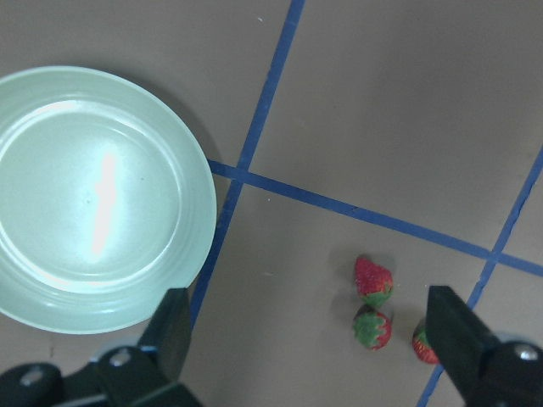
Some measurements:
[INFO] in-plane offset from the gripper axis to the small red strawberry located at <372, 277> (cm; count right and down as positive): [+6.0, +5.4]
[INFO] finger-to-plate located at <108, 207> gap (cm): 20.5
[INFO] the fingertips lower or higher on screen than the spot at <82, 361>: higher
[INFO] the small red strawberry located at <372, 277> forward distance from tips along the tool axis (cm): 15.4
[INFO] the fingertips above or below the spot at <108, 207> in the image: below
